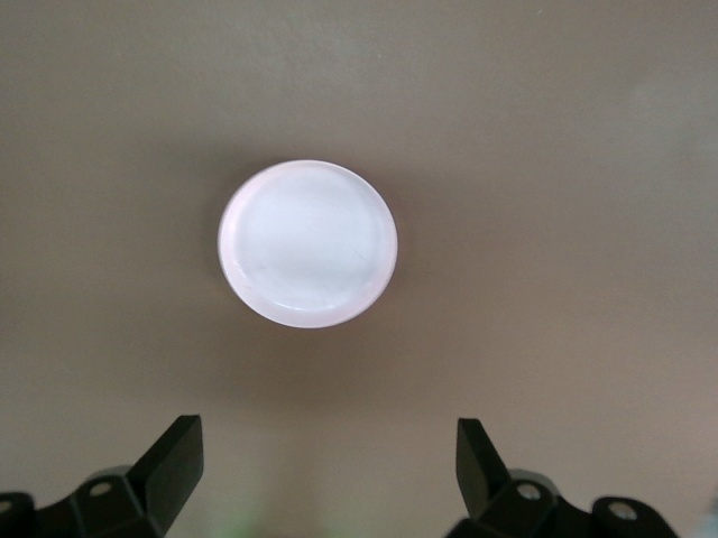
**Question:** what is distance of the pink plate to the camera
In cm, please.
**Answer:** 46.8 cm

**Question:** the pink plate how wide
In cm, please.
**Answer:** 18.6 cm

